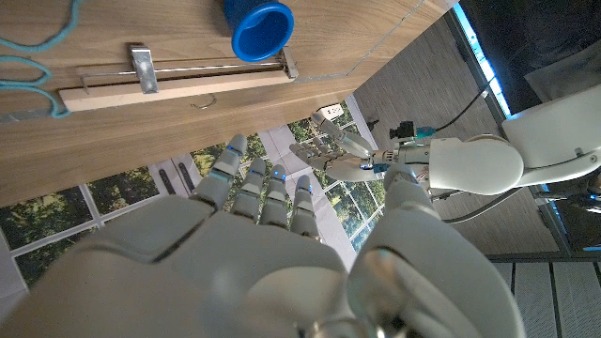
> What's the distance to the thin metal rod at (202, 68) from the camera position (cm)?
roughly 28.9 centimetres
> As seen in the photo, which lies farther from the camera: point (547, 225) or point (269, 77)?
point (547, 225)
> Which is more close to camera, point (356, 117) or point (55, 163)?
point (55, 163)
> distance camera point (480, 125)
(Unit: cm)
roughly 159.5 centimetres
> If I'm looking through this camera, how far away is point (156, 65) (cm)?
roughly 27.0 centimetres
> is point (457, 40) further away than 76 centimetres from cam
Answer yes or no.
yes
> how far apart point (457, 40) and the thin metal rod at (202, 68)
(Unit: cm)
roughly 193.7 centimetres
